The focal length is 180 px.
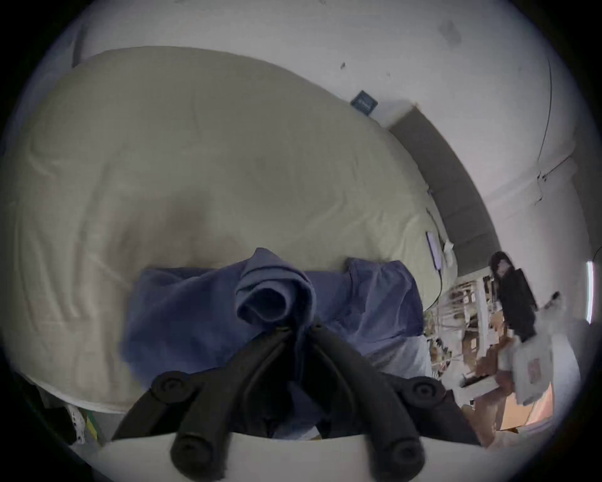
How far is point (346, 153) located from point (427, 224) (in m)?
0.494

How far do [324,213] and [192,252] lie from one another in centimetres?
21.5

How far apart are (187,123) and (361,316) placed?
396 millimetres

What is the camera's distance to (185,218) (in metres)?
0.173

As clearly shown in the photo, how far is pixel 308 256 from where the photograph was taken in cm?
24.9

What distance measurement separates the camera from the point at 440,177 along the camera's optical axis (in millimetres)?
759

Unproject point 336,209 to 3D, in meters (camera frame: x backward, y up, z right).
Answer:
(-0.325, 0.061, 0.066)

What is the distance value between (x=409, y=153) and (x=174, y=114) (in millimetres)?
1215

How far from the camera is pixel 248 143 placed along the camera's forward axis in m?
0.265

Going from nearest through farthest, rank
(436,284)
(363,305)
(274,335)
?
(274,335)
(363,305)
(436,284)

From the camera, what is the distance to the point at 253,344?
76 mm

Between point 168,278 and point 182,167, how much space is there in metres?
0.147

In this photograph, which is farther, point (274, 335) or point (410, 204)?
point (410, 204)

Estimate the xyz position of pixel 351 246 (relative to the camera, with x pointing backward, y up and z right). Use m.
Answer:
(-0.311, -0.009, 0.089)

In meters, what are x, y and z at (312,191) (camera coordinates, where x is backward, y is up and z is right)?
(-0.305, 0.089, 0.019)

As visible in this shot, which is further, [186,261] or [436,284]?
[436,284]

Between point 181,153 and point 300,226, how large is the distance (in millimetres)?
205

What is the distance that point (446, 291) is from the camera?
58.3cm

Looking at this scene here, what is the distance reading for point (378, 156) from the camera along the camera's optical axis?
0.596 meters

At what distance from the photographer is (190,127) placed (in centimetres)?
21.1

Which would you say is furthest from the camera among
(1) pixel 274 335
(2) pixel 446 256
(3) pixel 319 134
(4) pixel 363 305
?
(2) pixel 446 256

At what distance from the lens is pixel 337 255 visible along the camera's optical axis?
0.283 metres

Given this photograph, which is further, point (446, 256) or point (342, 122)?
point (446, 256)
